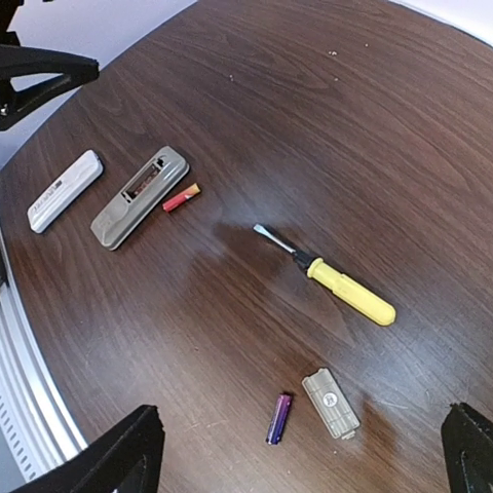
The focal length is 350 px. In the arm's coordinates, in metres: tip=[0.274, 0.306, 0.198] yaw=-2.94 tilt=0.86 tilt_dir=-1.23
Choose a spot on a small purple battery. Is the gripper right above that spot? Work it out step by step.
Small purple battery: pixel (277, 423)
Going straight down, the gripper lands at: (340, 407)
Gap right in the picture ≈ -0.050 m
Gap up in the picture ≈ -0.012 m
Picture right, in the arm's axes = (cos(yaw), sin(yaw)) = (cos(-2.94), sin(-2.94)) = (-0.980, -0.200)
Picture up, in the arm's axes = (-sin(yaw), cos(yaw)) = (0.200, -0.980)
Move = gap right · picture right + gap up · picture up = -0.050 · (-0.980, -0.200) + (-0.012) · (0.200, -0.980) = (0.047, 0.022) m
Goal = tip + move = (0.274, 0.306) + (0.047, 0.022) = (0.321, 0.328) m
Distance to move = √(0.047² + 0.022²) = 0.052 m
Lined up (within 0.02 m)? 0.052 ≥ 0.02, so no
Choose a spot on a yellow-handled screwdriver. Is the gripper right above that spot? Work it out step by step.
Yellow-handled screwdriver: pixel (350, 292)
Going straight down, the gripper lands at: (340, 407)
Gap right in the picture ≈ 0.013 m
Gap up in the picture ≈ 0.093 m
Picture right, in the arm's axes = (cos(yaw), sin(yaw)) = (cos(-2.94), sin(-2.94)) = (-0.980, -0.200)
Picture up, in the arm's axes = (-sin(yaw), cos(yaw)) = (0.200, -0.980)
Move = gap right · picture right + gap up · picture up = 0.013 · (-0.980, -0.200) + 0.093 · (0.200, -0.980) = (0.006, -0.094) m
Goal = tip + move = (0.274, 0.306) + (0.006, -0.094) = (0.280, 0.212) m
Distance to move = √(0.006² + (-0.094)²) = 0.094 m
Lined up (within 0.02 m)? 0.094 ≥ 0.02, so no
